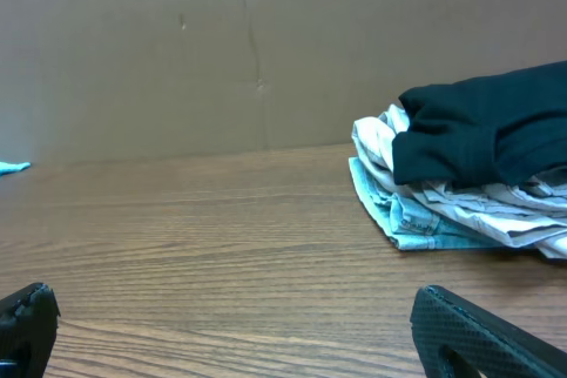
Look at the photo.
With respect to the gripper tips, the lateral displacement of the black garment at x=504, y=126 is 21.4 cm to the right.
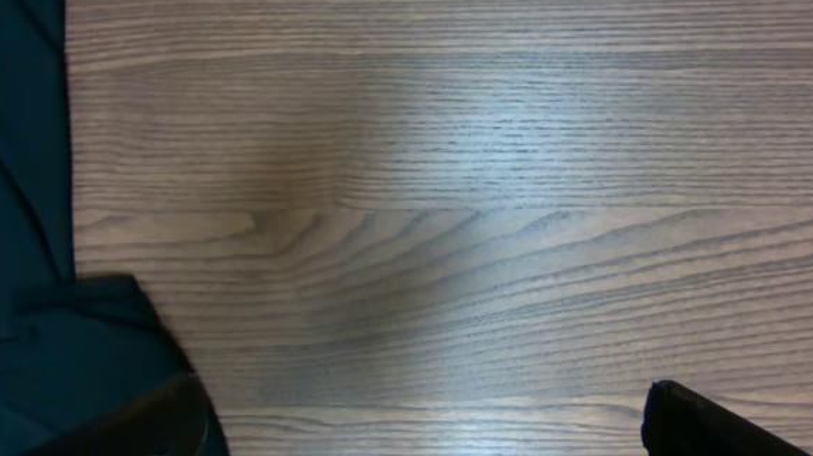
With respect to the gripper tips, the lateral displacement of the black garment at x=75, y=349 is 20.5 cm to the left.
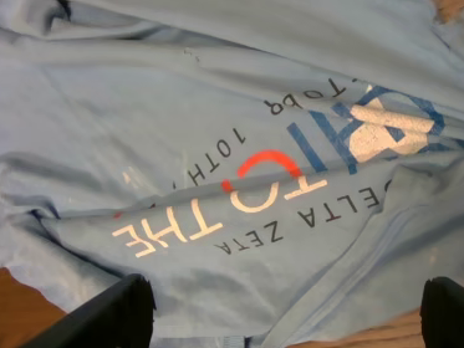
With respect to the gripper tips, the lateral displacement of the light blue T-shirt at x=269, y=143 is 1.4 cm to the left.
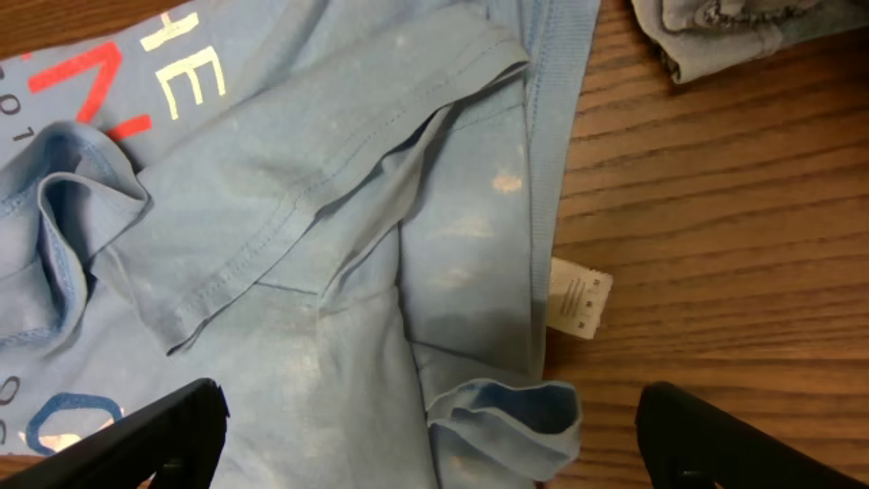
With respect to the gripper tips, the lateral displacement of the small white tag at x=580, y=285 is 5.7 cm to the right.
